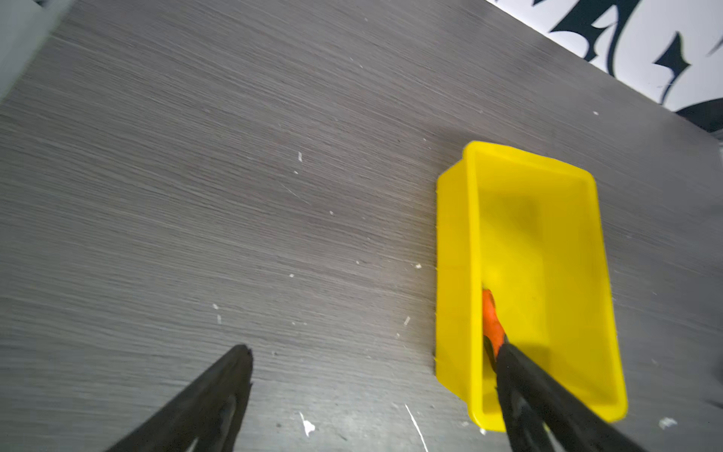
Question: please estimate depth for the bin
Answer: 9.8 inches

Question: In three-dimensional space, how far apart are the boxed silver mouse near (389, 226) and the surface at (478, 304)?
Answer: I don't see a boxed silver mouse.

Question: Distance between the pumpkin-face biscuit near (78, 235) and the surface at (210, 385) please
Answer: I can't answer that: there isn't a pumpkin-face biscuit in the photo.

